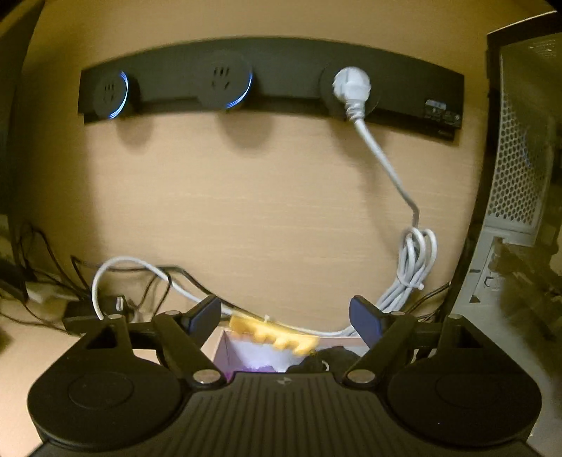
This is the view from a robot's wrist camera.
**Question:** What's the range from the camera to the point at (378, 280)?
A: 72.6 cm
B: 17.4 cm
C: 35.6 cm
D: 148.0 cm
**Answer:** C

**Question:** How distant is the point at (79, 301) from the point at (128, 379)?
A: 65.8 cm
B: 42.4 cm
**Answer:** B

**Question:** I'd like to know the distance between the point at (378, 280) and the point at (340, 246).
A: 7.7 cm
B: 16.0 cm
C: 11.1 cm
**Answer:** A

**Question:** I need to know which of the point at (243, 232) and the point at (128, 379) is farther from the camera.
A: the point at (243, 232)
B: the point at (128, 379)
**Answer:** A

**Question:** From the camera, how far is the point at (319, 140)?
A: 29.6 cm
B: 17.8 cm
**Answer:** A

